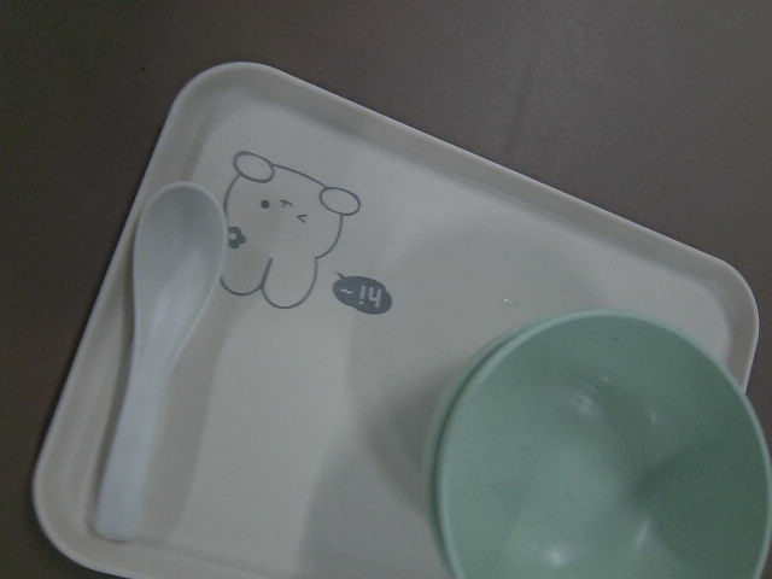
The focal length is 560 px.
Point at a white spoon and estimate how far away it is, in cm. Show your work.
Position in the image: (181, 240)
Edges: (138, 530), (188, 183)
Apparent size = √((188 − 138)² + (530 − 183)²) = 351 px
Physical size ≈ 14.3 cm
Depth = focal length × physical size ÷ apparent size = 560 × 14.3 ÷ 351 = 22.8 cm
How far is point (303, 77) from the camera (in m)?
0.26
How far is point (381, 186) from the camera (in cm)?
26.4
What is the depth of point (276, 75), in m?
0.25
